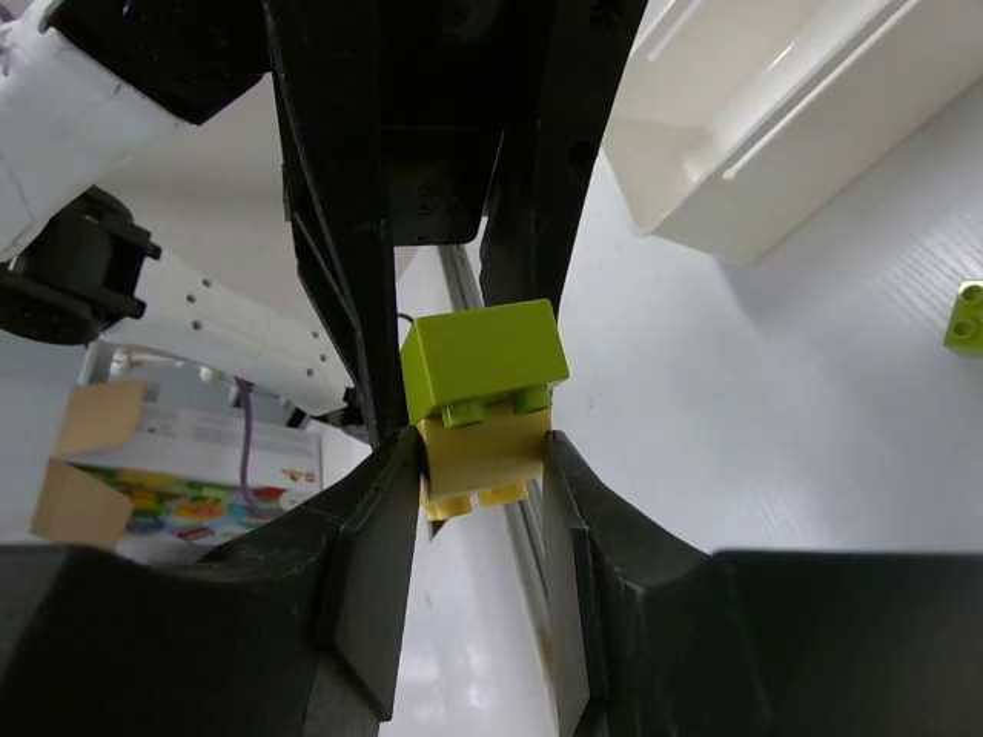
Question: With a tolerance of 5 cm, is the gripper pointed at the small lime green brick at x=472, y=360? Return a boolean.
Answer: true

